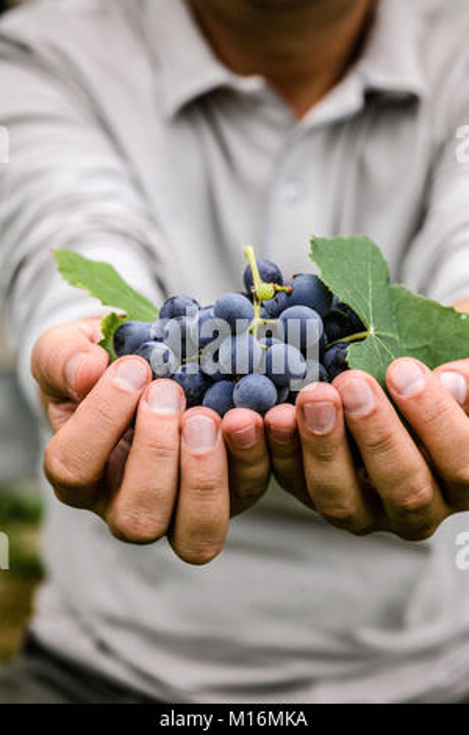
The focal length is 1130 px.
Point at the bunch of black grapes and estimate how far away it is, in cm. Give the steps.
Location: (246, 343)
Edges: (118, 355), (365, 327)
Apparent size = √((365 − 118)² + (355 − 327)²) = 249 px
Physical size ≈ 9.3 cm
Distance from the camera = focal length × physical size ÷ apparent size = 1130 × 9.3 ÷ 249 = 42.2 cm
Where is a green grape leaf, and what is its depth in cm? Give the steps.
Location: (105, 293)
Edges: (63, 250), (139, 321)
Apparent size = √((139 − 63)² + (321 − 250)²) = 104 px
Physical size ≈ 4.3 cm
Distance from the camera = focal length × physical size ÷ apparent size = 1130 × 4.3 ÷ 104 = 46.7 cm
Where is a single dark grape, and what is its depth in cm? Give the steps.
Location: (300, 327)
Edges: (283, 311), (319, 344)
Apparent size = √((319 − 283)² + (344 − 311)²) = 49 px
Physical size ≈ 1.8 cm
Distance from the camera = focal length × physical size ÷ apparent size = 1130 × 1.8 ÷ 49 = 41.5 cm
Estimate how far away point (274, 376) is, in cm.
41.3
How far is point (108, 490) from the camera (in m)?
0.450
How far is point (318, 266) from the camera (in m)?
0.433
